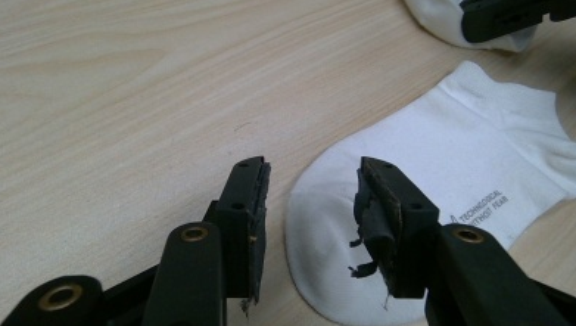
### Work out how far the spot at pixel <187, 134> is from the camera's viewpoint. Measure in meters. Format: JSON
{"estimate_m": 0.140}

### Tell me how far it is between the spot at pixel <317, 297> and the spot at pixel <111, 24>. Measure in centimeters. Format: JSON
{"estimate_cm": 16.5}

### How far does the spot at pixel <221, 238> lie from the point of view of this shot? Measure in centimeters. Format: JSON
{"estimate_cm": 7.2}

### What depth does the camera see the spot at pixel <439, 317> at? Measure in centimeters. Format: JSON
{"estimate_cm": 6.6}

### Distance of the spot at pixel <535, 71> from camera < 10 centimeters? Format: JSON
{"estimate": false}

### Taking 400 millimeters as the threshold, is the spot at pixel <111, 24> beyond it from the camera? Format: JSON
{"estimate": false}

